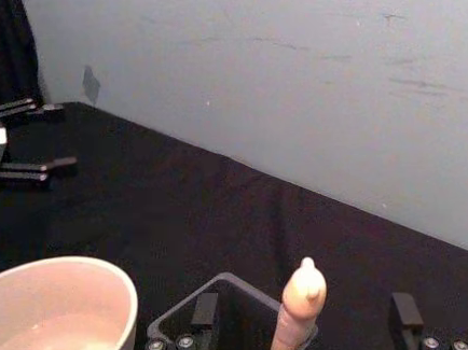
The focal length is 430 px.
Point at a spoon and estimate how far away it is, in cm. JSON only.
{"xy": [303, 285], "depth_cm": 16.6}
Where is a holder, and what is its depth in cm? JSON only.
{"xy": [182, 320], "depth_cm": 20.4}
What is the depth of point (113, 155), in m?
0.64
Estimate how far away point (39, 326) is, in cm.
31.6
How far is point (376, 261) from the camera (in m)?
0.42
